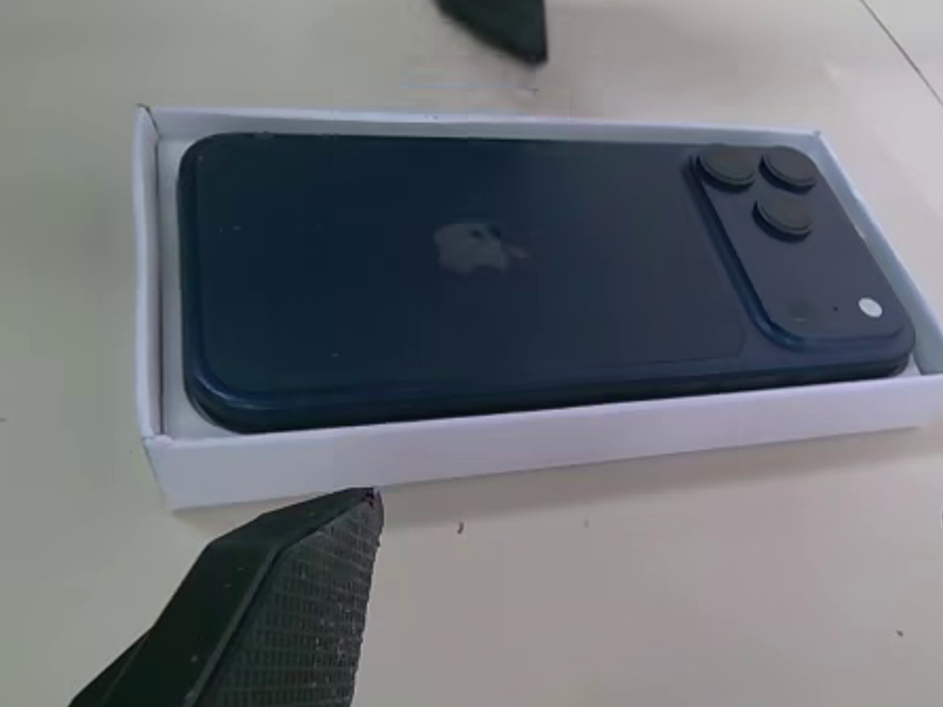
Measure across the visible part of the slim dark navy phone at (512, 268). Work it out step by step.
Actual size: about 16.7 cm
Edge pixels: (181, 286), (868, 250)
Apparent size = sqrt((868 - 181)^2 + (286 - 250)^2) = 688 px
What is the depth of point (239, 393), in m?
0.151
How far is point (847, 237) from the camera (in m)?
0.223
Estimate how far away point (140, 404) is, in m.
0.143
